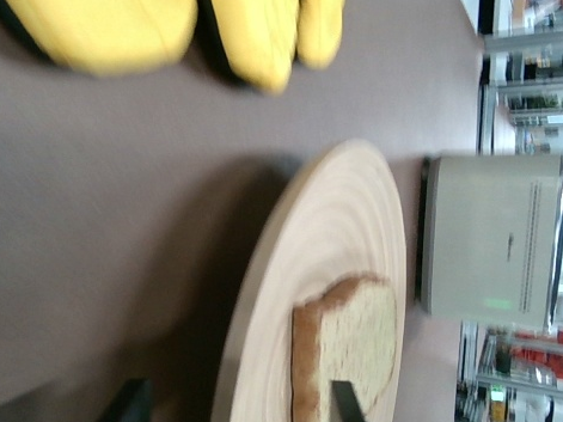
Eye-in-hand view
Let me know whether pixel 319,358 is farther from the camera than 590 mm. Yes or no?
no

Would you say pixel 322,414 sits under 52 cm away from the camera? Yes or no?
yes

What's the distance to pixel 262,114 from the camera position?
around 25.9 cm

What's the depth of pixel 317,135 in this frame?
around 32.9 cm

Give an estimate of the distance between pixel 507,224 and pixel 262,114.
around 46.8 cm

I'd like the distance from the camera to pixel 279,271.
around 20.3 cm

